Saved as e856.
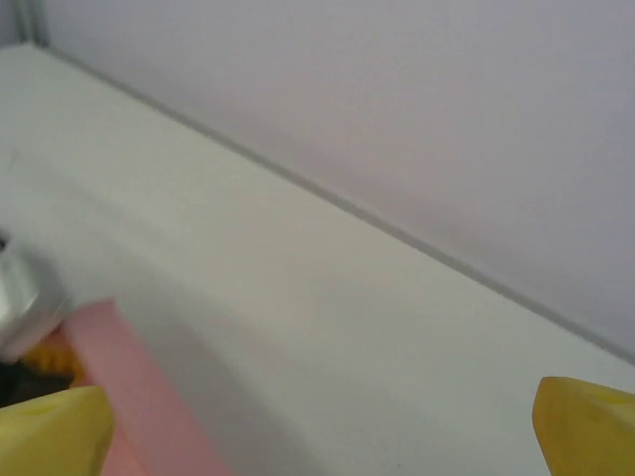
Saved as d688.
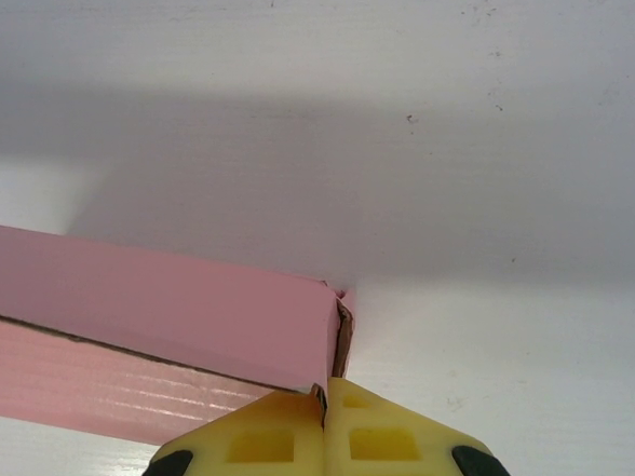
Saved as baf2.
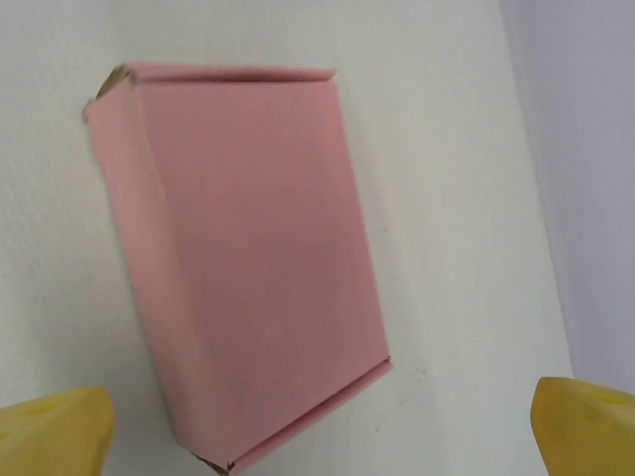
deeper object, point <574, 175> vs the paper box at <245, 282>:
Point <574, 175>
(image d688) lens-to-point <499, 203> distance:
20 cm
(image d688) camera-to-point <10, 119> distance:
22 cm
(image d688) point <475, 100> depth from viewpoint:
20 cm
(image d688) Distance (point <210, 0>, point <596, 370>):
26 cm
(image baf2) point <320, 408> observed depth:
18 cm
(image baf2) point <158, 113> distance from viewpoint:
14 cm
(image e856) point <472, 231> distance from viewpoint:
51 cm
